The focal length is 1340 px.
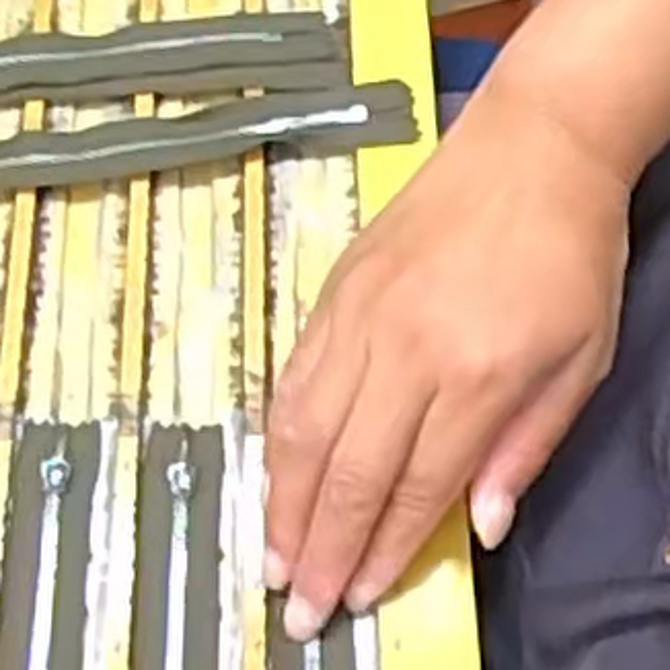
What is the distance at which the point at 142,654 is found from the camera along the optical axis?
0.407 meters

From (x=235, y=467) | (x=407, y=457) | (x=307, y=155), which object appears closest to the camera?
(x=407, y=457)

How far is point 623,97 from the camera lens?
1.307ft

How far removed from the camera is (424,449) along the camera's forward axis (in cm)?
38.9

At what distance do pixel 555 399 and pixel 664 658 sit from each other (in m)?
0.079

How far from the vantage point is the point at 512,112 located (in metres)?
0.407

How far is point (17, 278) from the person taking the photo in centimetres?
46.8

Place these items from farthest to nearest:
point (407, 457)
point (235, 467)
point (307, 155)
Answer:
point (307, 155) > point (235, 467) > point (407, 457)

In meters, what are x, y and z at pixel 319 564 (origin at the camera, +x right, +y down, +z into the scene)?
(-0.005, 0.068, 0.401)

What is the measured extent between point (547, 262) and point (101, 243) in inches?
6.59

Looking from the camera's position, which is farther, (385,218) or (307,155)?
(307,155)

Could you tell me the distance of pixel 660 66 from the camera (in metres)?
0.396

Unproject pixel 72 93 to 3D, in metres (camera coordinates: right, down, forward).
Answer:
(-0.099, -0.091, 0.499)

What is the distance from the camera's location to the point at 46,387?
44.8cm

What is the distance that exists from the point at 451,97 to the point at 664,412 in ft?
0.552

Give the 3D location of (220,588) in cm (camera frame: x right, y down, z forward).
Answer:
(-3.5, 7.8, 41.7)

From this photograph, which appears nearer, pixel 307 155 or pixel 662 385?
pixel 662 385

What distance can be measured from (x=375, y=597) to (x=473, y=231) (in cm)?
11.5

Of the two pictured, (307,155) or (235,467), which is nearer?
(235,467)

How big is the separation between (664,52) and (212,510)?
197 millimetres

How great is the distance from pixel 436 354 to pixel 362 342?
0.023 m

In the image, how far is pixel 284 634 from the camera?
41.1 cm

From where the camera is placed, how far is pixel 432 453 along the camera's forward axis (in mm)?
389
